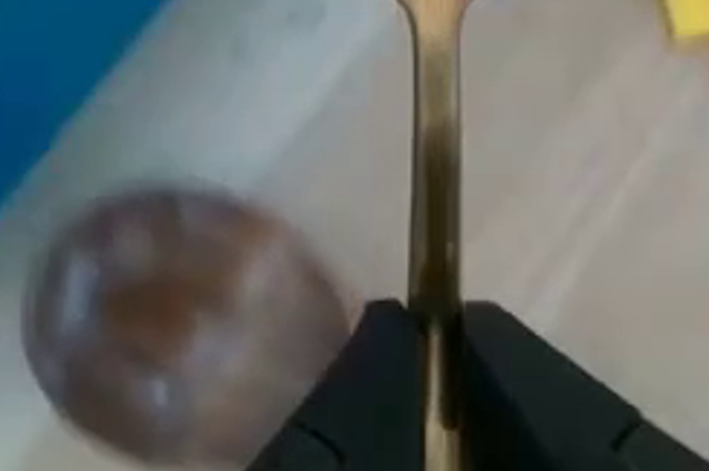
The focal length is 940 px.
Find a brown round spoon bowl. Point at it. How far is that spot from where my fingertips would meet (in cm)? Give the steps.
Where the fingertips would meet: pixel (421, 335), depth ≈ 11.0 cm
Brown round spoon bowl: pixel (175, 313), depth ≈ 19.5 cm
Forward = object depth − fingertip depth = 19.5 − 11.0 = 8.5 cm
Right of the fingertips ≈ -4.3 cm
Down from the fingertips ≈ 1.0 cm
Straight-line distance = √(forward² + right² + down²) = √(8.5² + (-4.3)² + 1.0²) = 9.6 cm
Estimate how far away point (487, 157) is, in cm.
21.6
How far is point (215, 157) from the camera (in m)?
0.218
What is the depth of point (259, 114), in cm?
22.0
